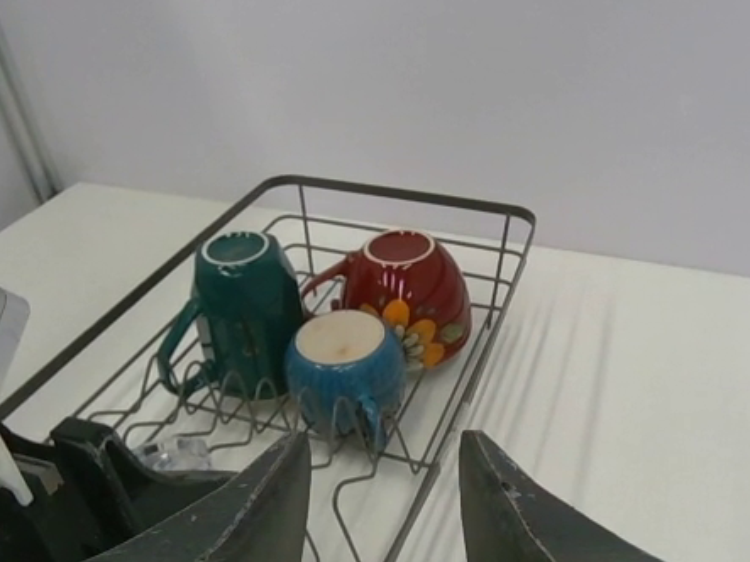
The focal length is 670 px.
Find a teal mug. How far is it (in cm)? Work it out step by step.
Position in the image: (248, 314)
Opposite edges: (217, 386), (259, 234)
Size in the image = sqrt((259 - 217)^2 + (386 - 234)^2) = 158 px
Physical size: about 11.7 cm
Depth = focal length * physical size / size in the image = 670 * 11.7 / 158 = 49.6 cm
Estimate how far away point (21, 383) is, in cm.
56.6
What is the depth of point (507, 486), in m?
0.107
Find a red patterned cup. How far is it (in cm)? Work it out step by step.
Position in the image: (405, 280)
Opposite edges: (349, 254), (468, 335)
Size in the image = sqrt((468 - 349)^2 + (335 - 254)^2) = 144 px
Physical size: about 11.4 cm
Depth = focal length * physical size / size in the image = 670 * 11.4 / 144 = 53.0 cm
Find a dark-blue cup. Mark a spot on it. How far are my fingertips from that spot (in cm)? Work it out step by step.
Where the fingertips would meet: at (382, 444), depth: about 14.9 cm
Dark-blue cup: at (344, 361), depth: about 43.8 cm
Forward = object depth - fingertip depth = 43.8 - 14.9 = 28.9 cm
Right of the fingertips: about -3.2 cm
Down from the fingertips: about -1.6 cm
Distance = sqrt(forward^2 + right^2 + down^2) = sqrt(28.9^2 + (-3.2)^2 + (-1.6)^2) = 29.1 cm
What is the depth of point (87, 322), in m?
0.631
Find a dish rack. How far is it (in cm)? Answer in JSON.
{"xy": [371, 493], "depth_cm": 46.3}
